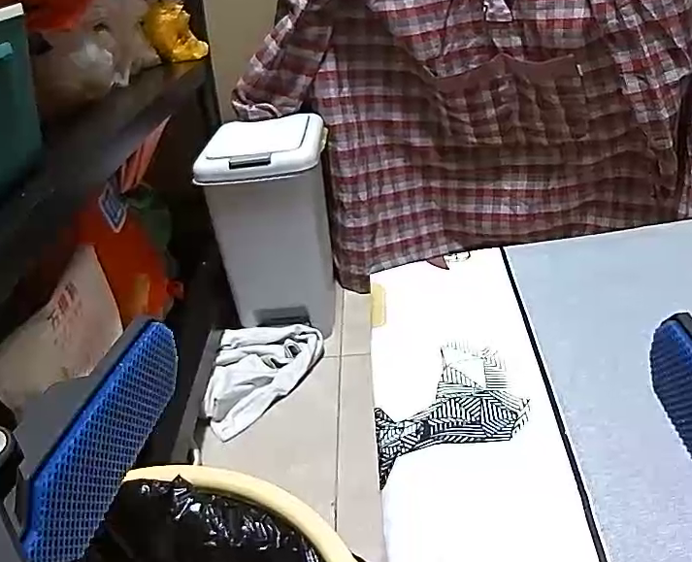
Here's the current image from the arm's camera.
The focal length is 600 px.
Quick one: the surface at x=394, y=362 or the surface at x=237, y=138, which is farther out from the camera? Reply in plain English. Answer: the surface at x=237, y=138
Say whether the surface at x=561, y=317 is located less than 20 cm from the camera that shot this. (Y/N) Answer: N
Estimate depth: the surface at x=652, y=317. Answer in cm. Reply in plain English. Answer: I'd estimate 48 cm.
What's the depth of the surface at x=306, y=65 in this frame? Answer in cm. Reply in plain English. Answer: Somewhere near 99 cm.
